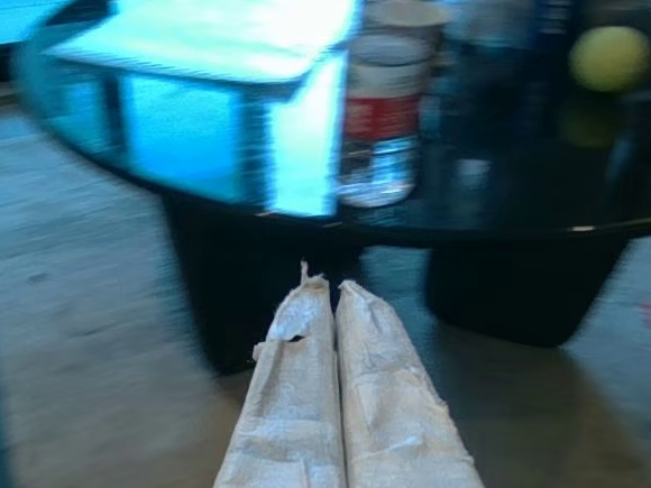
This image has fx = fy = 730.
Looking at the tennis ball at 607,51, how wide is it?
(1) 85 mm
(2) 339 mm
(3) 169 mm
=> (1) 85 mm
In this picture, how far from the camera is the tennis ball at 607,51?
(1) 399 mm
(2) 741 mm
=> (2) 741 mm
